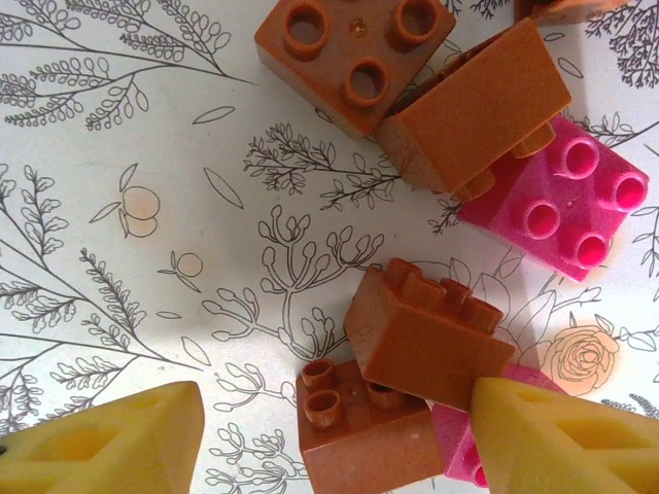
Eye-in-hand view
(1) The orange-brown brick at (419, 331) and the pink brick at (559, 201), which one is more close to the robot fingers?
(a) the pink brick
(b) the orange-brown brick
Solution: (b)
